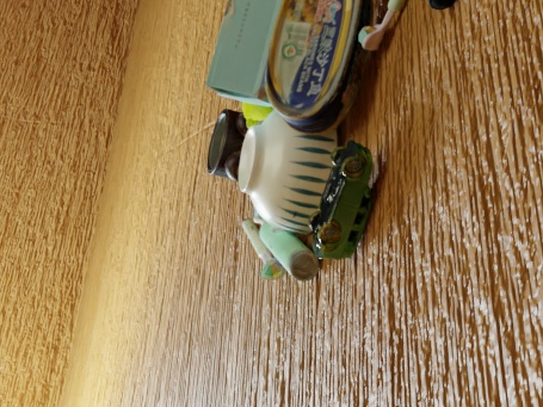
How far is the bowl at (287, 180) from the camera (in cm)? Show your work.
Edge pixels: (289, 124), (258, 221)
Actual size ≈ 8.9 cm
Size in pixels = √((289 − 258)² + (221 − 124)²) = 102 px
Focal length ≈ 1100 px
Distance = focal length × actual size ÷ size in pixels = 1100 × 8.9 ÷ 102 = 96.0 cm
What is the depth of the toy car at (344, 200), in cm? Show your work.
Edge pixels: (361, 143), (322, 260)
Actual size ≈ 9.2 cm
Size in pixels = √((361 − 322)² + (260 − 143)²) = 123 px
Distance = focal length × actual size ÷ size in pixels = 1100 × 9.2 ÷ 123 = 82.3 cm
